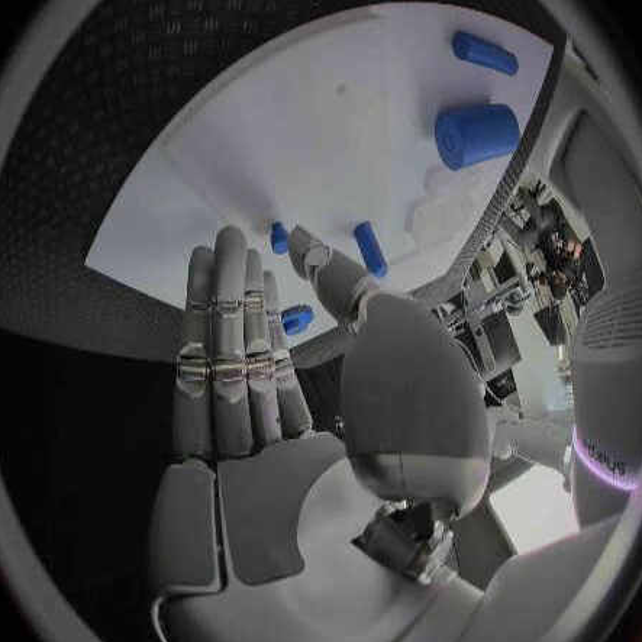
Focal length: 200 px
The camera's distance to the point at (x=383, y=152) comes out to 108 millimetres.
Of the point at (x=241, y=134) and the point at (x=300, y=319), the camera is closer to the point at (x=241, y=134).
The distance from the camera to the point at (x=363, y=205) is 142 millimetres.
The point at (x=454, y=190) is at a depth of 148 millimetres.
